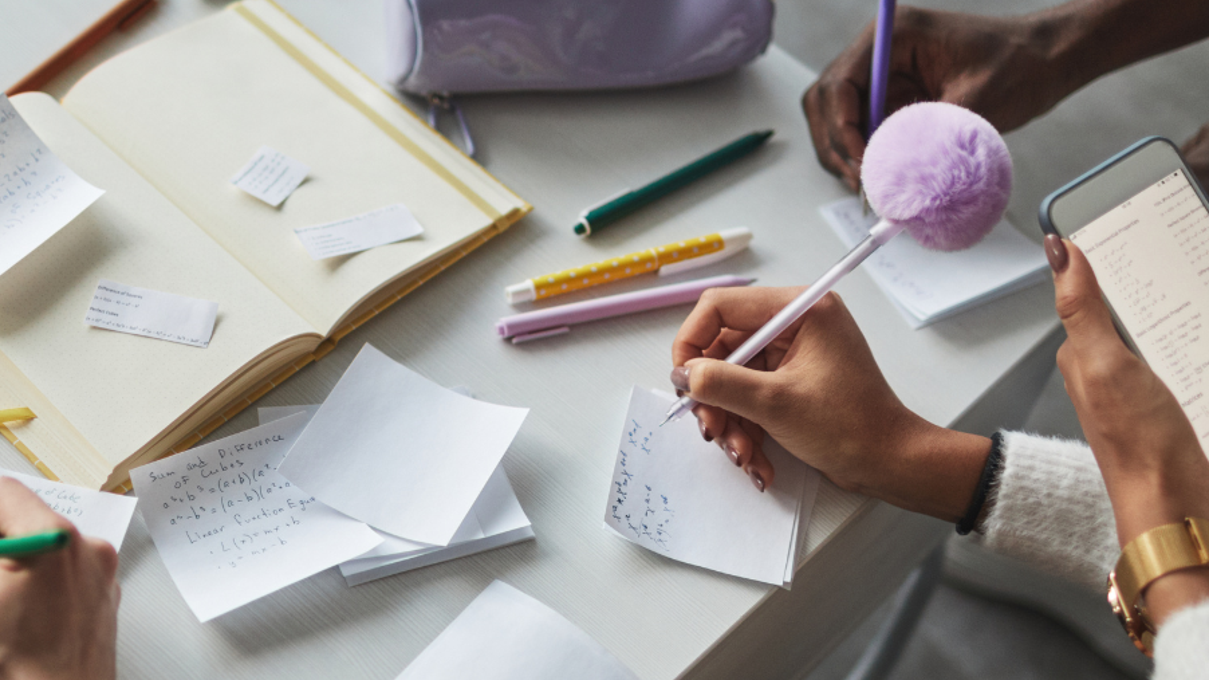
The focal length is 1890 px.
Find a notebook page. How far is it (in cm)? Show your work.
Pixel: (283, 111)
Opposite edges: (106, 62), (433, 256)
Apparent size = √((433 − 106)² + (256 − 62)²) = 380 px
Physical size ≈ 18.9 cm
Distance from the camera = focal length × physical size / apparent size = 1890 × 18.9 / 380 = 94.0 cm
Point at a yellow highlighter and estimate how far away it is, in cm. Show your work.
Pixel: (633, 264)
Opposite edges: (505, 297), (749, 239)
Apparent size = √((749 − 505)² + (297 − 239)²) = 251 px
Physical size ≈ 12.3 cm
Distance from the camera = focal length × physical size / apparent size = 1890 × 12.3 / 251 = 92.6 cm
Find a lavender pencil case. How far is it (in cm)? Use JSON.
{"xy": [578, 7], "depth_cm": 97.5}
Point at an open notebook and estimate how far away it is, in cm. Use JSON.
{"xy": [188, 243], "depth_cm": 89.5}
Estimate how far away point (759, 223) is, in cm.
96.5
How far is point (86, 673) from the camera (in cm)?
76.3
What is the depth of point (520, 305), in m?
0.922
